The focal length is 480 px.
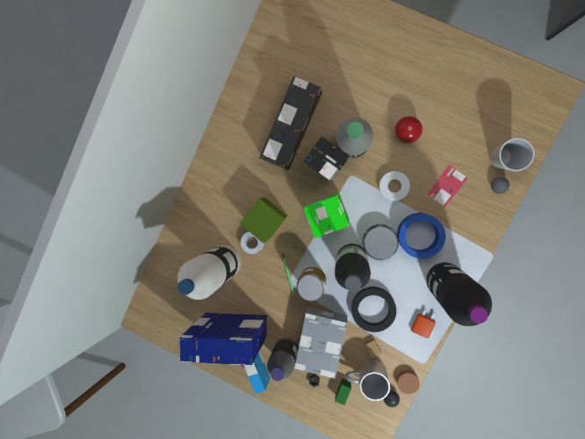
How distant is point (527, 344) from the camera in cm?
178.3

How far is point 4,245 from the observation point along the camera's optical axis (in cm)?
199.4

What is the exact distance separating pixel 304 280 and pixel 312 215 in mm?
190

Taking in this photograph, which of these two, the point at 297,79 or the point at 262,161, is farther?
the point at 262,161

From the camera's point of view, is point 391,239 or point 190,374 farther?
point 190,374

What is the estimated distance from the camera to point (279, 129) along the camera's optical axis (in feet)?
3.71

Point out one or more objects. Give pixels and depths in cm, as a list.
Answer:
- box (326, 158): 100.9 cm
- card (447, 185): 116.6 cm

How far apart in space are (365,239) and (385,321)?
0.693ft

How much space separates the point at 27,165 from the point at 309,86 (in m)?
1.42

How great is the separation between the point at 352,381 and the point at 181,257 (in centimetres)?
53.2

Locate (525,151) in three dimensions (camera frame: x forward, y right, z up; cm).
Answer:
(106.5, 50.7, 14.9)

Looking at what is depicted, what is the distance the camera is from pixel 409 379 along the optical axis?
1192mm

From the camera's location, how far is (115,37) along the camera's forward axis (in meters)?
1.87

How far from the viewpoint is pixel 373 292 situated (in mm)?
1183

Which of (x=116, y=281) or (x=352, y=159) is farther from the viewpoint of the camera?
(x=352, y=159)

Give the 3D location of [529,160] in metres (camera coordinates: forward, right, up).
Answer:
(1.043, 0.505, 0.125)

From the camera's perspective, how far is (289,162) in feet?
3.77

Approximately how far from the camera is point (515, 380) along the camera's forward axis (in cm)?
179.8
